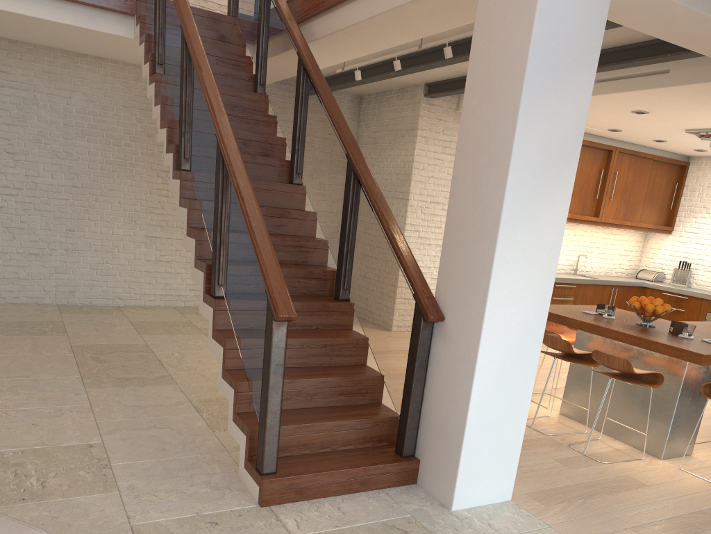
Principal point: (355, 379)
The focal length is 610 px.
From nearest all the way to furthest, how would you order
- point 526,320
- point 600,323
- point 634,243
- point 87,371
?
point 526,320
point 600,323
point 87,371
point 634,243

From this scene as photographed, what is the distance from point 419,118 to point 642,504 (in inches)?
212

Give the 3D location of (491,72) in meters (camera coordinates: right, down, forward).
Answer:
(0.67, -1.51, 2.97)

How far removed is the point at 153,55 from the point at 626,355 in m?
4.61

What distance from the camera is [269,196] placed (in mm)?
4760

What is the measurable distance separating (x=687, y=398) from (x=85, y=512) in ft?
13.4

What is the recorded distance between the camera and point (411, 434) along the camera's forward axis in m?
3.62

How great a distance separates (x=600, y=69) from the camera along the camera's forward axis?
16.8ft

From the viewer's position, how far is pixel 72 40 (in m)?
6.20

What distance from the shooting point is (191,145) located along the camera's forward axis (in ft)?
14.2

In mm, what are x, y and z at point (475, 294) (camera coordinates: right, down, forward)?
(625, -443, 3140)

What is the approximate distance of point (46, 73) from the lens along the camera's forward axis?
671cm

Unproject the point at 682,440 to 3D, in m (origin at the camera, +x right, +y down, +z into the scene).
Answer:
(2.48, 0.46, 4.60)

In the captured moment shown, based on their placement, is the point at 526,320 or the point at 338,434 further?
the point at 338,434

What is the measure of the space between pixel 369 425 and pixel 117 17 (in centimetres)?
479

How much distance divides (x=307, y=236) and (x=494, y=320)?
83.1 inches

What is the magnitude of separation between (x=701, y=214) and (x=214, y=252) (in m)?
8.20

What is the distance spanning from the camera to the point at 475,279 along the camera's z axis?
3.14 meters

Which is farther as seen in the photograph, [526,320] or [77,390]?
[77,390]

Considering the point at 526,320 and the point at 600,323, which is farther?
the point at 600,323

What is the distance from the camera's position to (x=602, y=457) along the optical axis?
4.47 m

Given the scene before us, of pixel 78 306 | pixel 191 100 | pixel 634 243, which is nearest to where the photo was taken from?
pixel 191 100

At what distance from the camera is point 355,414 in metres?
3.74
